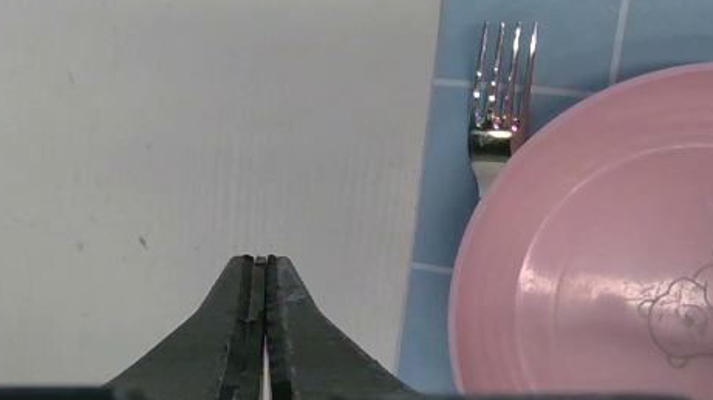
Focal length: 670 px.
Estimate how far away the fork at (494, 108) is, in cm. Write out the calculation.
Actual size ≈ 2.4 cm
Opposite edges: (471, 106), (528, 112)
Size in the image = √((528 − 471)² + (112 − 106)²) = 57 px
Distance from the camera = focal length × actual size ÷ size in the image = 670 × 2.4 ÷ 57 = 28.2 cm
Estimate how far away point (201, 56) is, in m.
0.325
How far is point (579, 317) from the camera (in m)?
0.275
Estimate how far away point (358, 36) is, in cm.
30.6
